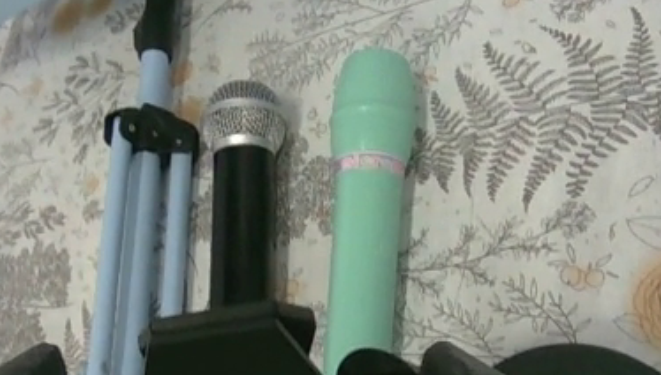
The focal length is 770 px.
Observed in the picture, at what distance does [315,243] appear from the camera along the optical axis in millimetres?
434

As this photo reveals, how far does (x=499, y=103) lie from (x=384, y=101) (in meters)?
0.059

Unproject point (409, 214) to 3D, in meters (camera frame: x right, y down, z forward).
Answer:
(0.040, 0.015, 0.413)

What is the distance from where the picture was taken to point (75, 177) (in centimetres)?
56.7

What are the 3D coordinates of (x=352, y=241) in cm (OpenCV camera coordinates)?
(1.0, 2.7, 38.4)

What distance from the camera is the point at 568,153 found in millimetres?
383

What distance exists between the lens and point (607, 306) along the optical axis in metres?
0.345

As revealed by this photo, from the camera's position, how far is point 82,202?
551mm

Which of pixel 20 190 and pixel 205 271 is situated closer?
pixel 205 271

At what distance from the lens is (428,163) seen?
419mm

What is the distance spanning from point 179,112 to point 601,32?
275 mm

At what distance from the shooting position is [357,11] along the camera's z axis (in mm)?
488

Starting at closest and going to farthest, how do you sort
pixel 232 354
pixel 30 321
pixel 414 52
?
pixel 232 354 < pixel 414 52 < pixel 30 321

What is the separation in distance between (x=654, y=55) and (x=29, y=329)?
0.428 m

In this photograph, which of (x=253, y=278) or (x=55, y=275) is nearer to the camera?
(x=253, y=278)

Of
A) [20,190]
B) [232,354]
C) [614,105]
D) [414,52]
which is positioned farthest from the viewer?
[20,190]

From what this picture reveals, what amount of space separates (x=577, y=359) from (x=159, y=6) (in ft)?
1.211

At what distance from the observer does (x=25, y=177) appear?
59.9 cm

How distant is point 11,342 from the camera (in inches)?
20.96

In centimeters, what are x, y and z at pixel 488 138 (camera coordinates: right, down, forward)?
(7.9, -2.4, 40.7)

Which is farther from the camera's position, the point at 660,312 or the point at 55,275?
the point at 55,275

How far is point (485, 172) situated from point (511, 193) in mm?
19

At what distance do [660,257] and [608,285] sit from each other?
0.024 m
